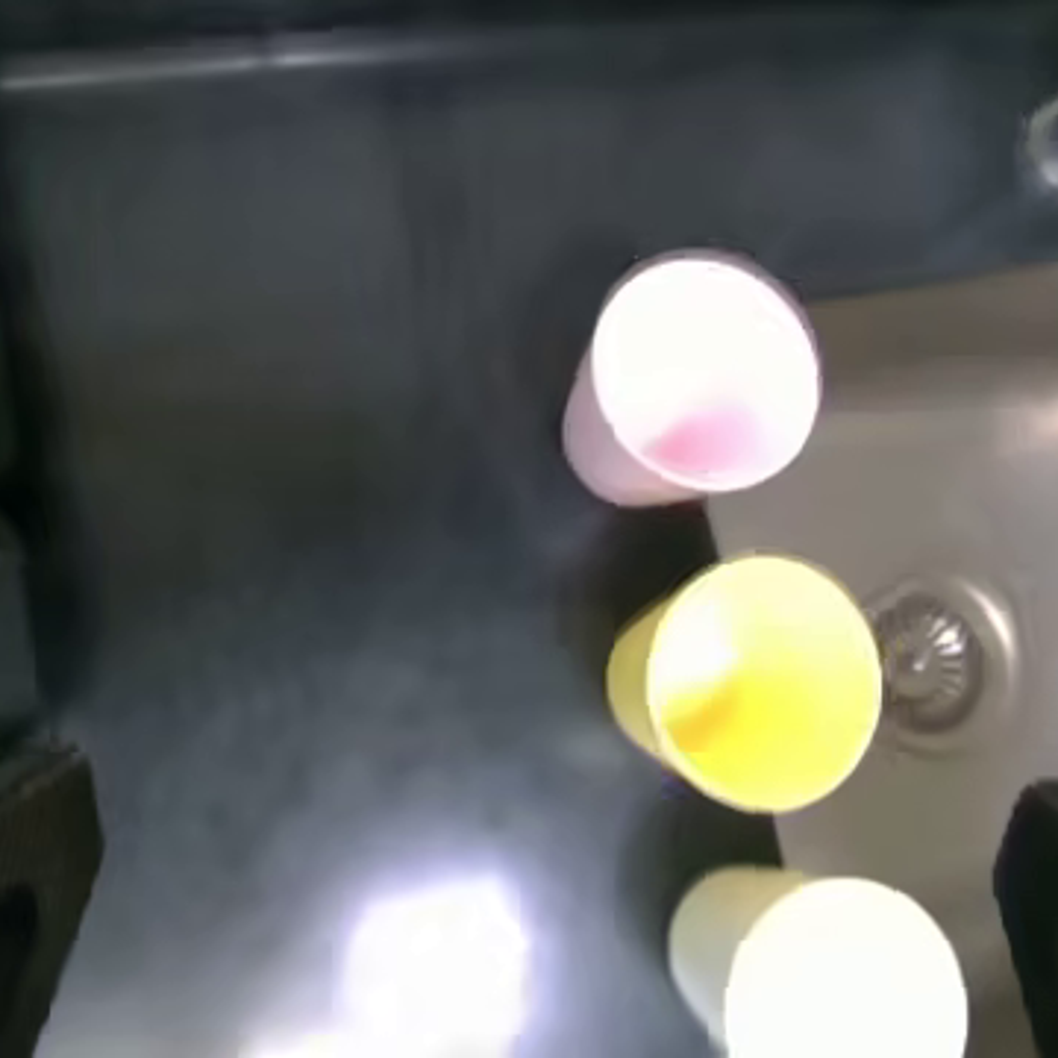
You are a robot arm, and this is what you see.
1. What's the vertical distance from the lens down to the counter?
It's 352 mm up.
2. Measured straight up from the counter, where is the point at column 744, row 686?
Its height is 28 mm.
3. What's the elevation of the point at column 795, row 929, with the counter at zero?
It's 84 mm up.
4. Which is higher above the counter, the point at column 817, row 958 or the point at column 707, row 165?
It's the point at column 817, row 958.
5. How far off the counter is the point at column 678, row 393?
Its height is 23 mm.
